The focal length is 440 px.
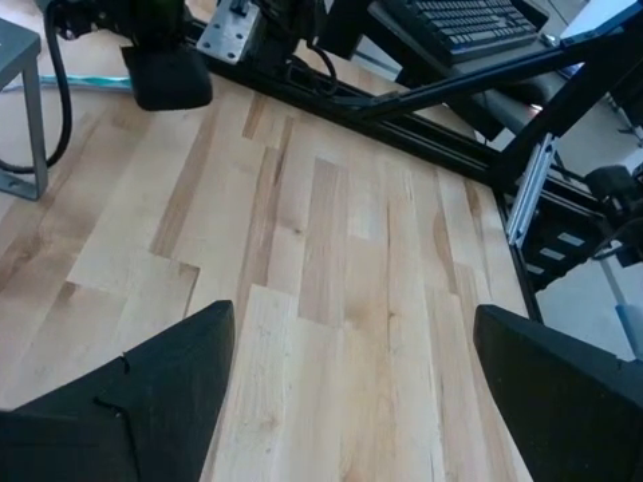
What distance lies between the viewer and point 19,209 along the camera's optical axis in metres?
0.320

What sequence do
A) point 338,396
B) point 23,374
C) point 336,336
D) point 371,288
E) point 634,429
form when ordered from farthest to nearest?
point 371,288, point 336,336, point 338,396, point 23,374, point 634,429

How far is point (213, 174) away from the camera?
42.3 centimetres

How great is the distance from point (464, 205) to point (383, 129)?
0.480 ft

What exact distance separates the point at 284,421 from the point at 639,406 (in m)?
0.278

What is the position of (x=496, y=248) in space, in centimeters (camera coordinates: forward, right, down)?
(54.6, 22.0, 0.9)

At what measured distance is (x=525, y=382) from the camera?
0.086m

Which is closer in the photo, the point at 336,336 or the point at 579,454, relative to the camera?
the point at 579,454

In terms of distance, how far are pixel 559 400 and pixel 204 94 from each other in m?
0.354

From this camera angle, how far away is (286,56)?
52.3 cm

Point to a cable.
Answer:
(66, 113)

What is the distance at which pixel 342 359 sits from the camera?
35.8 centimetres

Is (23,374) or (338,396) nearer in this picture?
(23,374)

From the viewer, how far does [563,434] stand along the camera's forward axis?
2.97 inches

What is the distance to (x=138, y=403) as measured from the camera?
2.38 inches

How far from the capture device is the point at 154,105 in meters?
0.349

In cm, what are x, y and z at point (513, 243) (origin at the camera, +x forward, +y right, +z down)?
(56.5, 25.0, 0.3)

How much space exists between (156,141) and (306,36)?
20.9 centimetres
